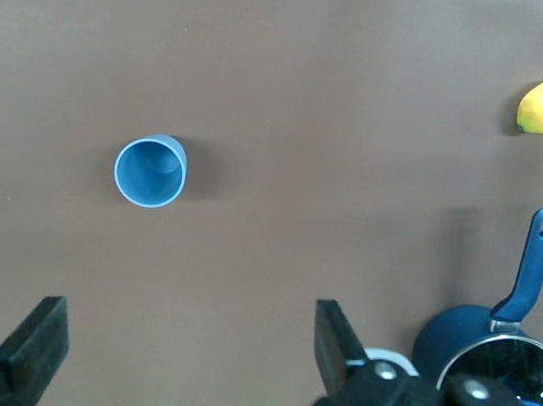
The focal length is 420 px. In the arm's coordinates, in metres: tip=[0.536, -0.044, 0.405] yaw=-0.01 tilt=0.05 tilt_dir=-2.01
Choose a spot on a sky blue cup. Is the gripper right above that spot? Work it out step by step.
Sky blue cup: at (151, 164)
Spot straight below the gripper: (218, 151)
Error right in the picture ~ -0.091 m
Error up in the picture ~ -0.017 m
Picture right, in the arm's axes = (cos(yaw), sin(yaw)) = (cos(-0.01), sin(-0.01)) = (1.000, -0.010)
Picture up, in the arm's axes = (-sin(yaw), cos(yaw)) = (0.010, 1.000)
Move = error right * picture right + error up * picture up = -0.091 * (1.000, -0.010) + (-0.017) * (0.010, 1.000) = (-0.091, -0.016) m
Goal = tip + move = (0.536, -0.044) + (-0.091, -0.016) = (0.445, -0.060) m
Distance to move = sqrt((-0.091)**2 + (-0.016)**2) = 0.092 m
Lined up (within 0.02 m)? 0.092 >= 0.02, so no
